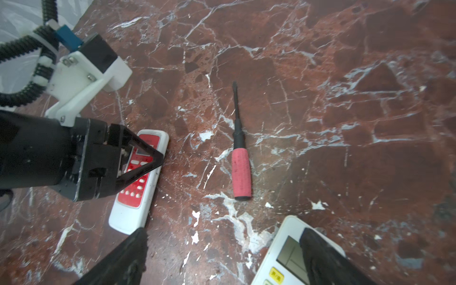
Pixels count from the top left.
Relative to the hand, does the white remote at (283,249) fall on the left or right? Right
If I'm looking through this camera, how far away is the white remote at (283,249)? Approx. 6.0 inches
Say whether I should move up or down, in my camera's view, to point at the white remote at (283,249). Down
